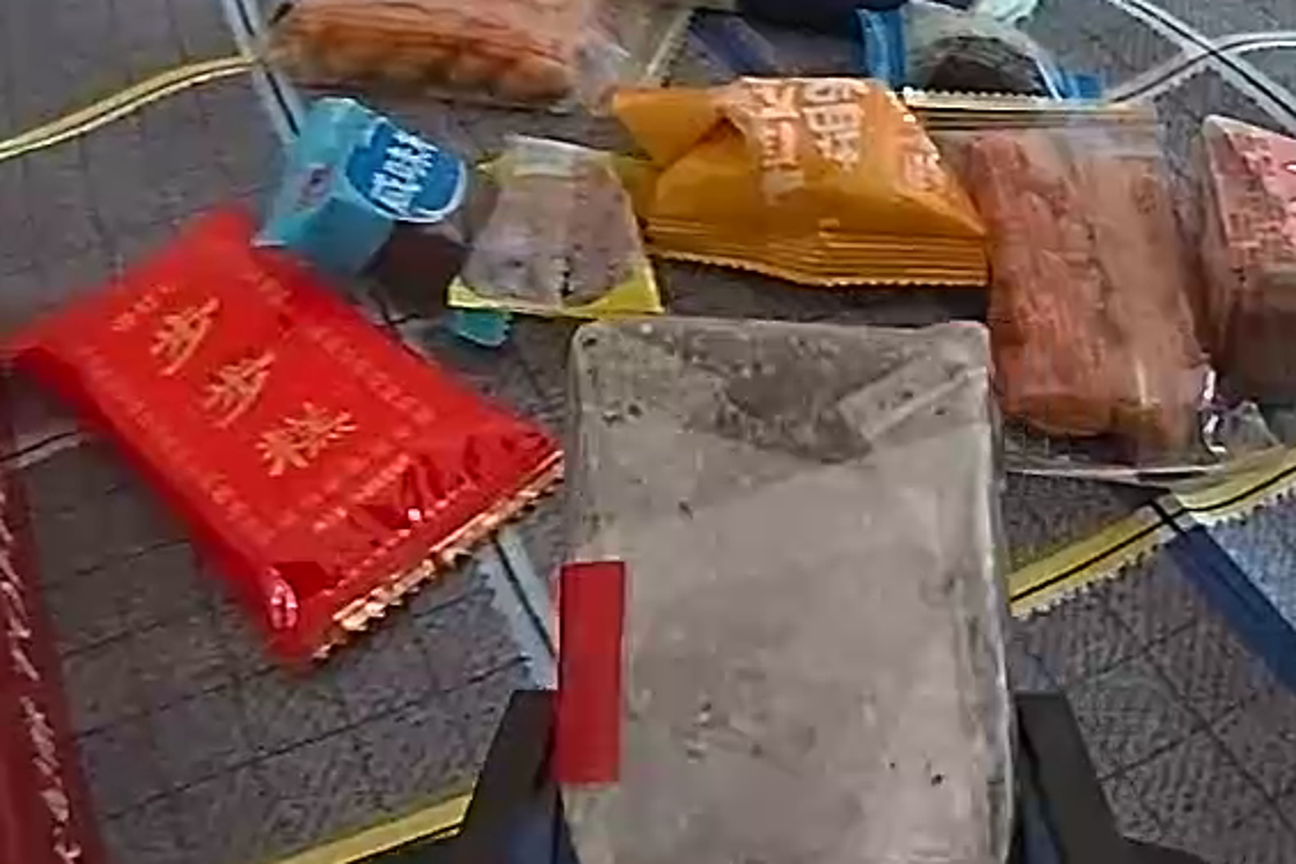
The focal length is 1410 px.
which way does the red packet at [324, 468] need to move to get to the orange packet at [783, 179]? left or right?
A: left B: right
B: right
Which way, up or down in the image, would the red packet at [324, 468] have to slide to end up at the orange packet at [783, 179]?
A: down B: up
B: up
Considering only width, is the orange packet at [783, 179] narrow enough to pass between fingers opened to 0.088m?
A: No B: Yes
B: Yes
